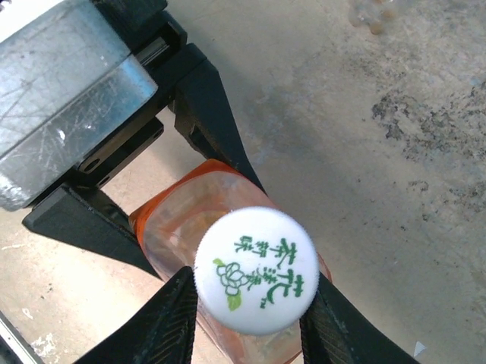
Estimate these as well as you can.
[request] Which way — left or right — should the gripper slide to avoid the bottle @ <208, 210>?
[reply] Right.
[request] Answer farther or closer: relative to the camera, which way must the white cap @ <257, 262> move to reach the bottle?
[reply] Farther.
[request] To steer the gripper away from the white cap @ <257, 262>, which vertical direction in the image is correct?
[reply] Down.
